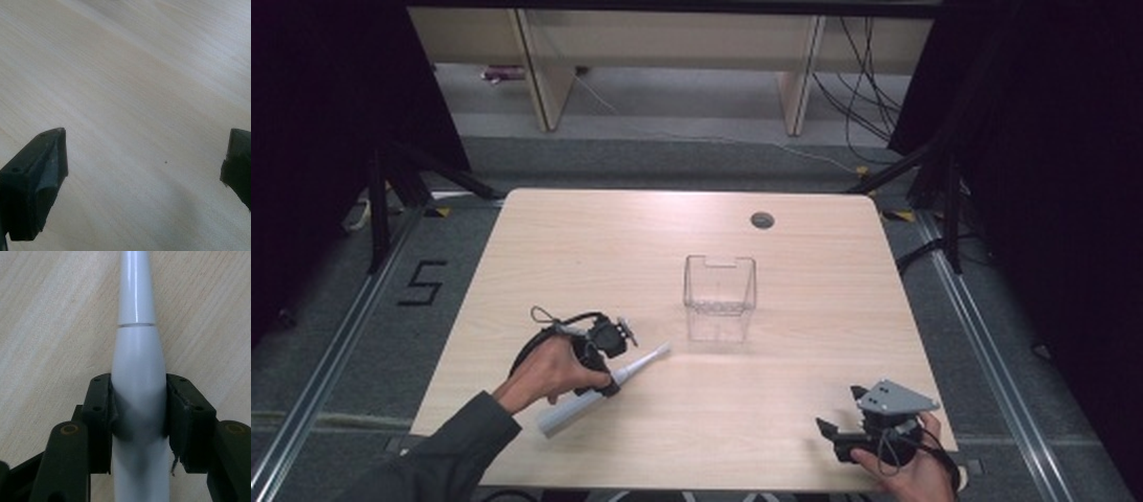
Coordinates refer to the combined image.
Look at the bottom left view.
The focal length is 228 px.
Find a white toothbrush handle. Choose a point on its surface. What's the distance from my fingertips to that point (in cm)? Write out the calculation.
Where the fingertips would meet: at (139, 391), depth ≈ 11.4 cm
White toothbrush handle: at (138, 381), depth ≈ 8.2 cm
Ahead = object depth − fingertip depth = 8.2 − 11.4 = -3.2 cm
Right of the fingertips ≈ -0.3 cm
Down from the fingertips ≈ -0.6 cm
Distance = √(ahead² + right² + down²) = √((-3.2)² + (-0.3)² + (-0.6)²) = 3.3 cm
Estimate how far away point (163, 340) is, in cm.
10.8
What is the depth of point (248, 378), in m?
0.112
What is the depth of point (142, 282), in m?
0.078
